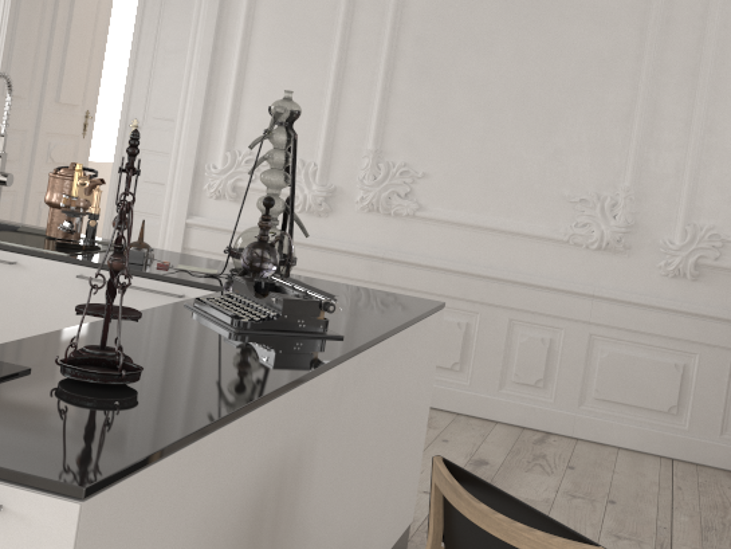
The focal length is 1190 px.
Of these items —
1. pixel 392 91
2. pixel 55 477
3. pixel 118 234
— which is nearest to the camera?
pixel 55 477

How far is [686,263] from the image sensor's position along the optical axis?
623 cm

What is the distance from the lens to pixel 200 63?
6828mm

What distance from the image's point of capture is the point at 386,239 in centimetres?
667

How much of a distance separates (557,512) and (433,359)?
1.25 m

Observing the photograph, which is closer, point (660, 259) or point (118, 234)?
point (118, 234)

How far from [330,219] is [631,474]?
83.7 inches

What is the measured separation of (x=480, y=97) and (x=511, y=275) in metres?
0.99

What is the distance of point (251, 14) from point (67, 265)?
3.21m

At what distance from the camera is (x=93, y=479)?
1.74 meters

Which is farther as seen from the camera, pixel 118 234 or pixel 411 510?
pixel 411 510

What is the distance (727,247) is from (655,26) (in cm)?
122

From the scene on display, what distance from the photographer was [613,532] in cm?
494

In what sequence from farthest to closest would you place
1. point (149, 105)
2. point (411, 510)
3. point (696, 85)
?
point (149, 105) → point (696, 85) → point (411, 510)

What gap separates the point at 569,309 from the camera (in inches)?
253

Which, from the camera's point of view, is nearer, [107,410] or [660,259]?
[107,410]

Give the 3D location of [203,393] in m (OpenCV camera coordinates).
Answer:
(-0.31, 0.23, 2.35)

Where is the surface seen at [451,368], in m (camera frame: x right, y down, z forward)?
(0.47, 0.51, 6.62)

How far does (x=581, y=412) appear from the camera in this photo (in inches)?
254

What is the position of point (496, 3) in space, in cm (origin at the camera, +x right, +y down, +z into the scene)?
(73, -149, 641)

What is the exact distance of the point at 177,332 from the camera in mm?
2930

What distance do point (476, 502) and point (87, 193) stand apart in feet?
8.02

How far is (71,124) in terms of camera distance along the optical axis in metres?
8.15
